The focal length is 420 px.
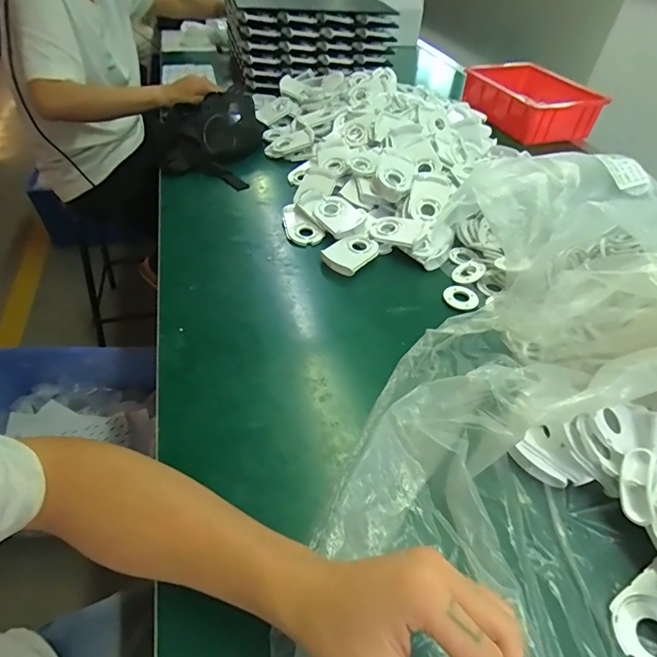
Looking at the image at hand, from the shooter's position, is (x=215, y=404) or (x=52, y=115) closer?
(x=215, y=404)

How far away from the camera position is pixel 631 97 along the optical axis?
58.19 inches

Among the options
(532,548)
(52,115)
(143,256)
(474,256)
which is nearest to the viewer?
(532,548)

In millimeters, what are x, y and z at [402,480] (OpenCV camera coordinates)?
(63, 131, 361)

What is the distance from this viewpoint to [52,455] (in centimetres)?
31.9

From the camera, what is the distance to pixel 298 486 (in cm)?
36.5

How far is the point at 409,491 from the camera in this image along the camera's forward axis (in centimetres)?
35.7

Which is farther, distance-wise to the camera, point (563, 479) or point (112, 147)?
point (112, 147)

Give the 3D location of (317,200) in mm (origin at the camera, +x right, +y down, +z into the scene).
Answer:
(-17, -201, 660)

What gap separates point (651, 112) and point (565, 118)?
88.4cm

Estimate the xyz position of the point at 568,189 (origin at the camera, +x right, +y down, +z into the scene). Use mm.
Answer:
(310, -180, 540)

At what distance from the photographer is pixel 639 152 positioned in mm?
1622

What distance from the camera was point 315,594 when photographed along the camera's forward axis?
23.7 cm

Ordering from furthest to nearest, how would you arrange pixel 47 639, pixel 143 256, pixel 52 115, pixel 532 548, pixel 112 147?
pixel 143 256 > pixel 112 147 > pixel 52 115 > pixel 47 639 > pixel 532 548

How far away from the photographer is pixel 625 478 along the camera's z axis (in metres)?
0.34

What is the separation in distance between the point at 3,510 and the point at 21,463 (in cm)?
2.9

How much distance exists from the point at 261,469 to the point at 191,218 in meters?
0.41

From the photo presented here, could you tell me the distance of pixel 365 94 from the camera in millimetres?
874

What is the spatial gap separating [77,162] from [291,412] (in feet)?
3.36

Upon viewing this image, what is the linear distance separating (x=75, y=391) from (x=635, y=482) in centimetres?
131.7

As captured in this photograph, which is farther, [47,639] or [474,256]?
[474,256]

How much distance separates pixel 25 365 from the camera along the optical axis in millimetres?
1160

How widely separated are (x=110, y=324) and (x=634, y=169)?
153.7cm
